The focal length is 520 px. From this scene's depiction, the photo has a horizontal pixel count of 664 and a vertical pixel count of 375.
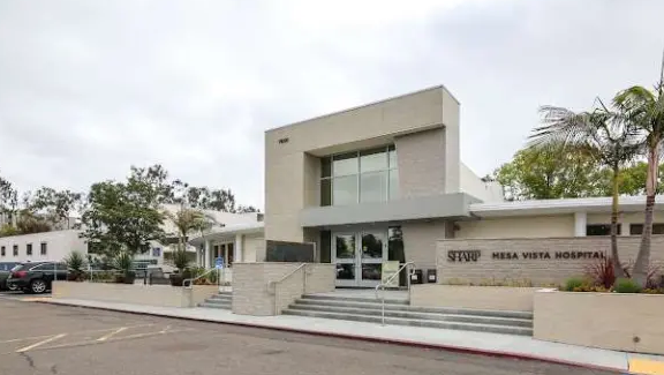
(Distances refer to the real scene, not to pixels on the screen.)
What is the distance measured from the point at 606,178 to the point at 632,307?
2482 centimetres

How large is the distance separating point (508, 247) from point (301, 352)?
22.1ft

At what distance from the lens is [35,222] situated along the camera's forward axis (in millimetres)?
61253

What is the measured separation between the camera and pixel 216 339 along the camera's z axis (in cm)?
1137

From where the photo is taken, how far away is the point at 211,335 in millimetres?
12170

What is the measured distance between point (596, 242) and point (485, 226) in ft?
18.4

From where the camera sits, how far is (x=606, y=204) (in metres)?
15.8

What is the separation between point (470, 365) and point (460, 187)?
12.5 meters

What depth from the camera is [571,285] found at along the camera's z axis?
11.1m

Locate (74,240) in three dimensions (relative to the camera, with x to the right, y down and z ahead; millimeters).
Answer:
(-21787, 4494, 43832)

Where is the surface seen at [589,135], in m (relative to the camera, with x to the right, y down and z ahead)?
(5.69, -1.14, 11.48)

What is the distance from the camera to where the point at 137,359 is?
351 inches

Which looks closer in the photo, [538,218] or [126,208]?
[538,218]

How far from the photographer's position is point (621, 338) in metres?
9.89

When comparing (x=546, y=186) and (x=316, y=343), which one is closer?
(x=316, y=343)

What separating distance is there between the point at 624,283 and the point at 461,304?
3943 millimetres

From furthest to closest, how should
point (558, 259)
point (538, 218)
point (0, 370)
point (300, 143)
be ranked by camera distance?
point (300, 143) > point (538, 218) > point (558, 259) > point (0, 370)

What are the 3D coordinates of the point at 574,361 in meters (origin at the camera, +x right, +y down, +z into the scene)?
(4.13, 2.97, 8.76)

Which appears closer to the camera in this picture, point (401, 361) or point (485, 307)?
point (401, 361)

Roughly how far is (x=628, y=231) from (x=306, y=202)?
1160cm

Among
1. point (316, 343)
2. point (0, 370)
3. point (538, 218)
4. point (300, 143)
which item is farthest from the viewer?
point (300, 143)

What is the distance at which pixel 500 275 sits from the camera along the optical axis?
13619mm

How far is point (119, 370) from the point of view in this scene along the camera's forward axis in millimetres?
7939
